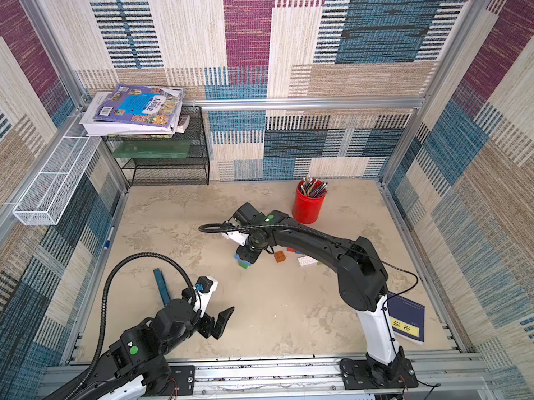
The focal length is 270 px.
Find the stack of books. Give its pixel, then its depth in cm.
(127, 111), 81.0 cm
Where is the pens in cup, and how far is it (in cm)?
(313, 187), 104.0 cm
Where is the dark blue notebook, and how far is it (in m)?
(408, 318), 0.847 m
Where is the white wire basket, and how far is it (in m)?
(43, 204), 0.711 m
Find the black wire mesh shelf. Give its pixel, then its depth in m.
(179, 157), 0.961 m
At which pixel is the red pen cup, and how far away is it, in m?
(310, 194), 1.042 m
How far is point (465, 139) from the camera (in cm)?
81.4
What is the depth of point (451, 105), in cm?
86.9
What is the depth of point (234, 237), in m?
0.835
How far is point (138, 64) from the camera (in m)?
0.856
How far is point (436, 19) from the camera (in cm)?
78.4
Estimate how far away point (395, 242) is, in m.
1.039
